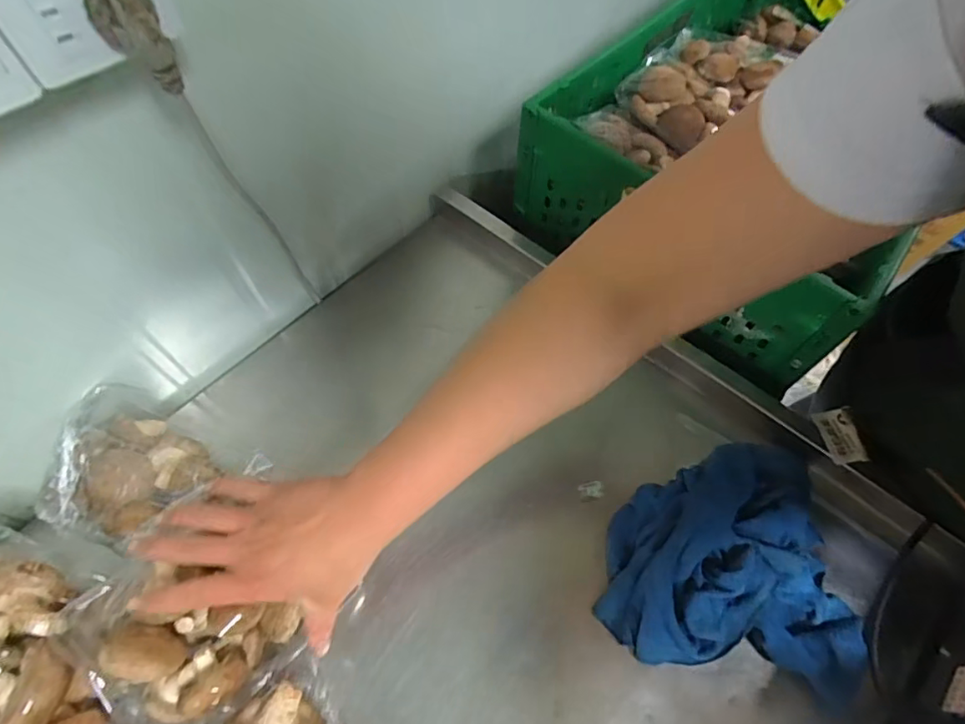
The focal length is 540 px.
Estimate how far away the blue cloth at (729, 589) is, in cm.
49.0
